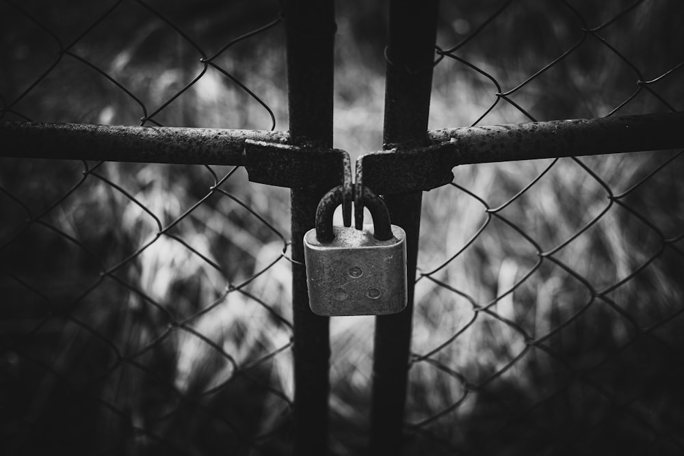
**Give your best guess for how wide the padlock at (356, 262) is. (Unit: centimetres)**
About 6.0 cm

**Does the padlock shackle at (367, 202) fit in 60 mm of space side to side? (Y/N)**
Y

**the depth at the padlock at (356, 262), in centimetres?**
About 38.1 cm

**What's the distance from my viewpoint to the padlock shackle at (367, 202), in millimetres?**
About 369 mm

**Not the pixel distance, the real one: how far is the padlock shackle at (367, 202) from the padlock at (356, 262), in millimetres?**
About 38 mm

